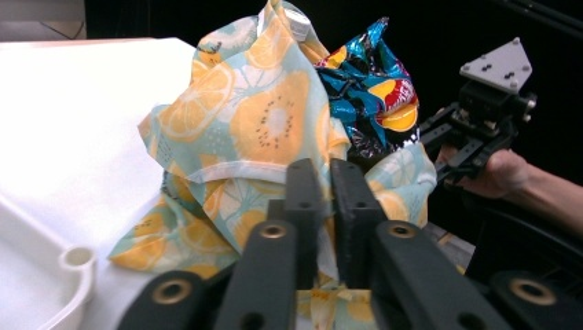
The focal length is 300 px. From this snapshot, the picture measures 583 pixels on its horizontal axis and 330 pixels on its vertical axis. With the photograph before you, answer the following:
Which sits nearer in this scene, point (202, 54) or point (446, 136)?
point (202, 54)

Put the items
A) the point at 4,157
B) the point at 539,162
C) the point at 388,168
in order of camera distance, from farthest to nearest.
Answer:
the point at 539,162
the point at 4,157
the point at 388,168

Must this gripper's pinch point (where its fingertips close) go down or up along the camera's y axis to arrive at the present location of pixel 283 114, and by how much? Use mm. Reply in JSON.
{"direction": "up", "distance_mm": 30}

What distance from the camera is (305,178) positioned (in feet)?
0.310

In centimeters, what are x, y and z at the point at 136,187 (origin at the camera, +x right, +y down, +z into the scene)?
(-13.8, 2.0, 26.4)

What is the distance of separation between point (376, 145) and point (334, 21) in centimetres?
101.8

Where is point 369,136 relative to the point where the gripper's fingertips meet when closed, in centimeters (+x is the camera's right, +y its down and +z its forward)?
(4.1, -2.6, 8.4)

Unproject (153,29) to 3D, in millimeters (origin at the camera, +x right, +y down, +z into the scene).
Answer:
(-638, -625, 1365)

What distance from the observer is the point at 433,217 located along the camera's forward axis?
1558 millimetres

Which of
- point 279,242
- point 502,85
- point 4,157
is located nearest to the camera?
point 279,242

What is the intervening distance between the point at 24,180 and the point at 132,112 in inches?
5.59

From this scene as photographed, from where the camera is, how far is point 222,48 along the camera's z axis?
0.627 ft

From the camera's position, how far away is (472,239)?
5.025 feet

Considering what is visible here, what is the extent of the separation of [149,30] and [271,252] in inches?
60.97

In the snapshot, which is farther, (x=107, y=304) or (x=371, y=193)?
(x=107, y=304)

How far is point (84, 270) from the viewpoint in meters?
0.157

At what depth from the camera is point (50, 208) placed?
8.63 inches

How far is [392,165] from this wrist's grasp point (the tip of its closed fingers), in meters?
0.080

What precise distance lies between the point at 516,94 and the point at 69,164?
41.6 cm

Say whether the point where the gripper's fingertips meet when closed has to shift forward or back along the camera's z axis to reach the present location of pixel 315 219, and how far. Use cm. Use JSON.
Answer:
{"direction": "back", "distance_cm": 3.5}

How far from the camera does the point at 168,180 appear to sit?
0.755 ft

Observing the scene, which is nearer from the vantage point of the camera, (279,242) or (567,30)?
(279,242)

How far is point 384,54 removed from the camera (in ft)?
0.810

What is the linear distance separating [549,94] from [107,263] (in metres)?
1.250

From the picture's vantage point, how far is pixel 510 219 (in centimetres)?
38.5

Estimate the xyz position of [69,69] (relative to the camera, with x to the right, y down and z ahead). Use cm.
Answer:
(-27.7, -11.9, 36.9)

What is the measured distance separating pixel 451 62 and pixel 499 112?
2.808 ft
